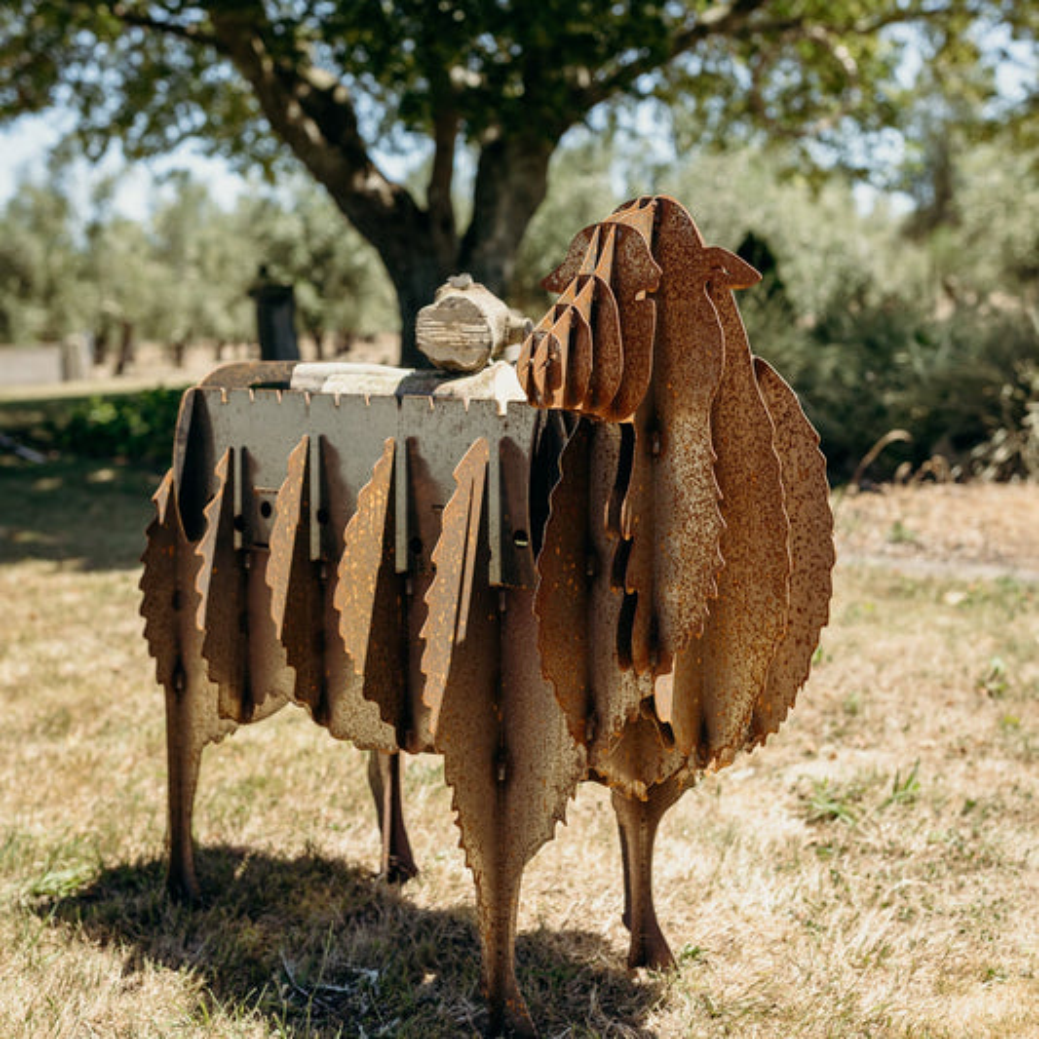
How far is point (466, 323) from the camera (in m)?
2.232
